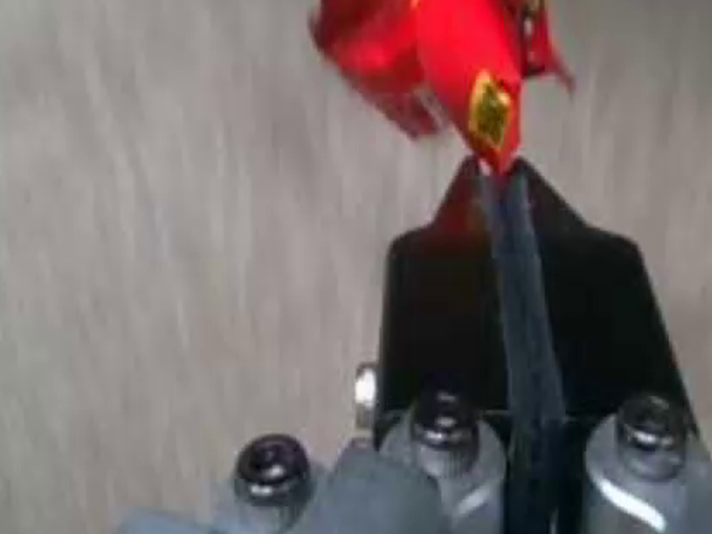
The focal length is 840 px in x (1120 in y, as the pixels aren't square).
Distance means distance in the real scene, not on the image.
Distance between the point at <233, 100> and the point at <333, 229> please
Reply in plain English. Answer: Taking depth into account, the point at <233, 100> and the point at <333, 229> are 4.7 cm apart.
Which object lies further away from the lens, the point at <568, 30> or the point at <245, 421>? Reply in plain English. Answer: Of the two, the point at <568, 30> and the point at <245, 421>, the farther is the point at <568, 30>.
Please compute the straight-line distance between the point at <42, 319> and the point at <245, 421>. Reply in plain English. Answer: The 3D distance between the point at <42, 319> and the point at <245, 421> comes to 6.3 cm.
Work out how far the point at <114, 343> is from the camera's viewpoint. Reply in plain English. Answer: The distance from the camera to the point at <114, 343> is 24.1 cm.
